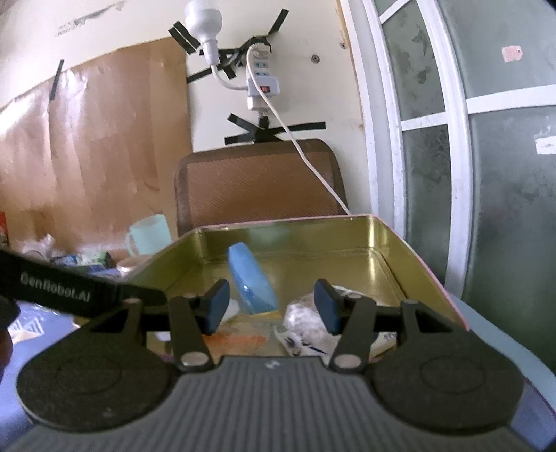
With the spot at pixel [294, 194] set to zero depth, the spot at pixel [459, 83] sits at -29.5 cm.
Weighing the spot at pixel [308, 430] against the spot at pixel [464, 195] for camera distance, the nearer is the spot at pixel [308, 430].
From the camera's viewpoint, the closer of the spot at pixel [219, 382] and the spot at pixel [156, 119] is the spot at pixel [219, 382].
